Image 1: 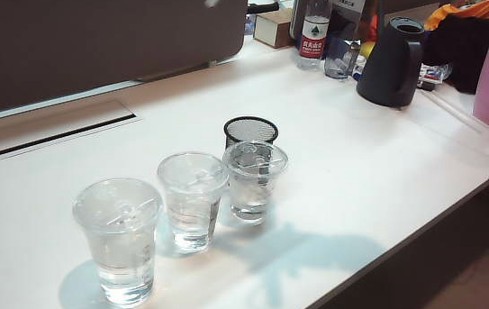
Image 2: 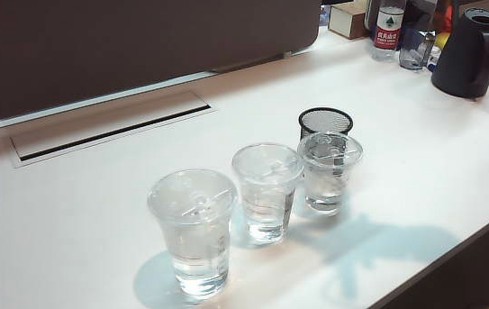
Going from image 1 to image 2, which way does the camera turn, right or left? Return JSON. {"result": "left"}
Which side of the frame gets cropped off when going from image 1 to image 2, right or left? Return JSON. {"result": "right"}
